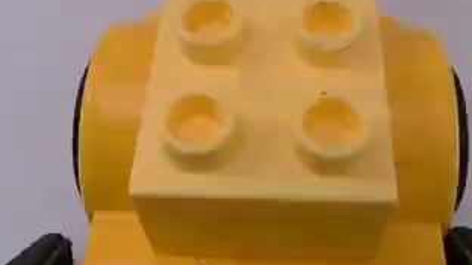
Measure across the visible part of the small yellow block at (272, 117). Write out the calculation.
True span ≈ 3.1 cm
Edges: (142, 117), (388, 117)
Apparent span = 388 − 142 = 246 px
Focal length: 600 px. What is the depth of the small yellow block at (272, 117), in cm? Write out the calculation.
Distance = focal length × true span ÷ apparent span = 600 × 3.1 ÷ 246 = 7.6 cm
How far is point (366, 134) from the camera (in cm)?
7.2
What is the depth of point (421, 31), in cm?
9.6
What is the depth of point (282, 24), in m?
0.085
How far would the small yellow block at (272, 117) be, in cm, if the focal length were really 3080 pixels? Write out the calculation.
Distance = focal length × true span ÷ apparent span = 3080 × 3.1 ÷ 246 = 38.8 cm
